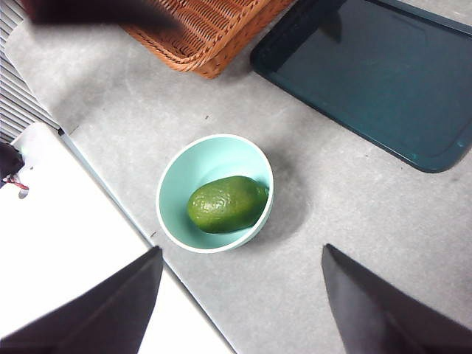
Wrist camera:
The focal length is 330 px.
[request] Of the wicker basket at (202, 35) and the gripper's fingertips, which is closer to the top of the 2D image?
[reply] the wicker basket at (202, 35)
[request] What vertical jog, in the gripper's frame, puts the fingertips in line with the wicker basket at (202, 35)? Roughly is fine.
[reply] up: 3 inches
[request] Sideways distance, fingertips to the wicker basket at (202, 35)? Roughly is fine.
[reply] left: 2 inches
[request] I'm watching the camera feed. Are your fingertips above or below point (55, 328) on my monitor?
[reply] above
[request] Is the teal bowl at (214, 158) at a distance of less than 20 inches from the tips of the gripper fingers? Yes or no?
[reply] yes
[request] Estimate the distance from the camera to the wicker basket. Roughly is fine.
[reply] 18 inches
